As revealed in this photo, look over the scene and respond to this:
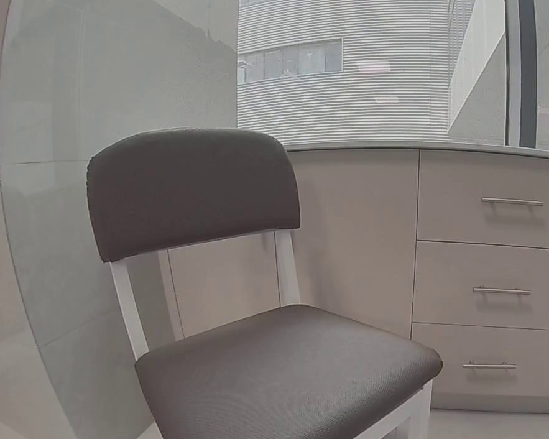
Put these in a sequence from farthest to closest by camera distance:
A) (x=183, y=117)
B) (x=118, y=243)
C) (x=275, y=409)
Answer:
(x=183, y=117) → (x=118, y=243) → (x=275, y=409)

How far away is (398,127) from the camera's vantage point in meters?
1.246

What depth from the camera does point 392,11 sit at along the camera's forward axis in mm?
1218

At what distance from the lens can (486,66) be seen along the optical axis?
1.074 meters

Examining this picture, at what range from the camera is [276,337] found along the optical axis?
515 millimetres

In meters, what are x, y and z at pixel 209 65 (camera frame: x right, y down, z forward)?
(-0.278, -0.619, 1.319)

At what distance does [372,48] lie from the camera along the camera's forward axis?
1264 millimetres

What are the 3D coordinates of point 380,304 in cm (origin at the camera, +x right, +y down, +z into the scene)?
(27.7, 21.9, 79.9)

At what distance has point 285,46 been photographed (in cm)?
142.2

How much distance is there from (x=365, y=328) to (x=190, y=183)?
0.395m

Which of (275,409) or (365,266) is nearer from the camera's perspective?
(275,409)

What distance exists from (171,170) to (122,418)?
2.459 ft

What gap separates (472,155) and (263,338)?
61.1cm

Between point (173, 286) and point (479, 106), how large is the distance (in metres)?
1.292

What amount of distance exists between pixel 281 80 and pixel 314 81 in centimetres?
15.4

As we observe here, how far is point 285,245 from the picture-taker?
0.719 m

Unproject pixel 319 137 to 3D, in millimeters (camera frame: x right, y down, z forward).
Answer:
(179, -354, 1395)

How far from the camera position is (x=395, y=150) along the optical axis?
75.1 centimetres

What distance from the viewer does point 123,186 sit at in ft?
1.723

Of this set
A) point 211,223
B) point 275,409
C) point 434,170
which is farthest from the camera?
point 434,170

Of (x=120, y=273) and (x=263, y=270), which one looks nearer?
(x=120, y=273)

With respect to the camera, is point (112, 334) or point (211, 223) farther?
point (112, 334)

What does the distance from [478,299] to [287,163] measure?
0.574 meters
